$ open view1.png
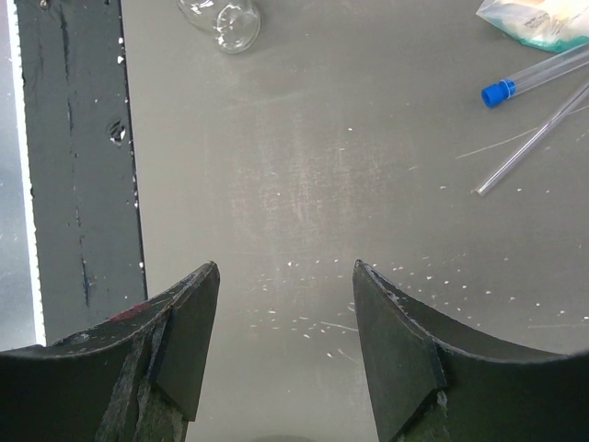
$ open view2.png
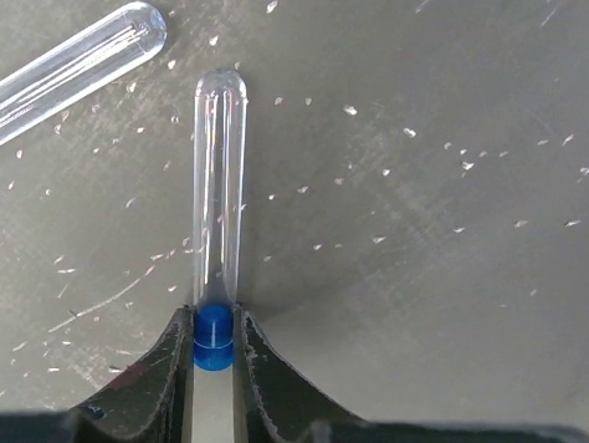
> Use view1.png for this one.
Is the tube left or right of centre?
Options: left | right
right
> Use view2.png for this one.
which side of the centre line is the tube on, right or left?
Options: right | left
left
